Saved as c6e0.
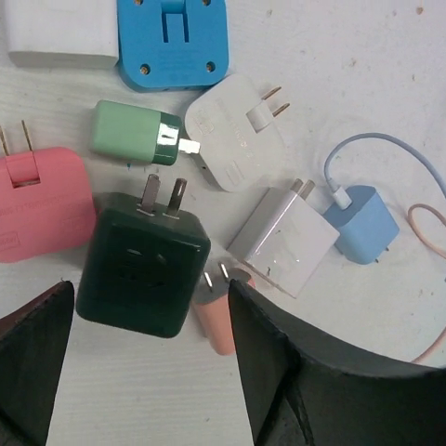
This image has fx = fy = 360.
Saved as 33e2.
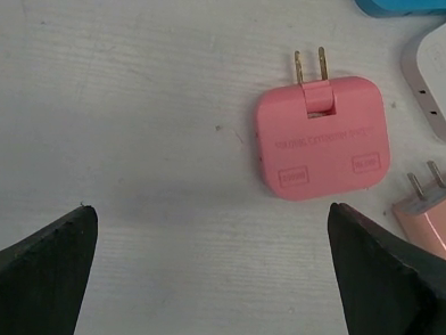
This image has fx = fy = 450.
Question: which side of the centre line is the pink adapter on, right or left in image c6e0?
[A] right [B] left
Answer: B

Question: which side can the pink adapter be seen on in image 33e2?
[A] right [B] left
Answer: A

